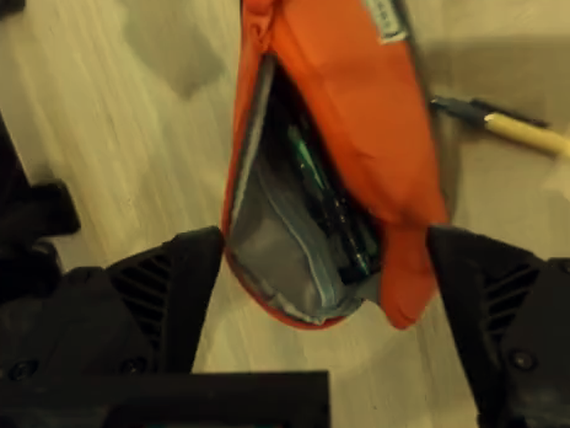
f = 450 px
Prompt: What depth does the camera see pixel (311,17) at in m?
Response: Its depth is about 0.183 metres.

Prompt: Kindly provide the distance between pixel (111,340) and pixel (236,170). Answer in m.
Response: Somewhere around 0.094 metres.

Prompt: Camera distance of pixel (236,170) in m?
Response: 0.210 metres from the camera.

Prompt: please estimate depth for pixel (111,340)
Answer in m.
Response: Somewhere near 0.143 metres.

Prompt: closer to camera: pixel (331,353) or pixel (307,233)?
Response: Pixel (307,233) is nearer.

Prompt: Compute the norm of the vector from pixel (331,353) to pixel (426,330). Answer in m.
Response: Straight line: 0.079 metres.

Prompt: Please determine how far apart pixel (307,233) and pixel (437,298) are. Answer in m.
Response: It comes to 0.104 metres.

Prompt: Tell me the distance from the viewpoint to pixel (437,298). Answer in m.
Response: It's 0.296 metres away.

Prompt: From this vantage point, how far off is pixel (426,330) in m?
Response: Its depth is about 0.310 metres.

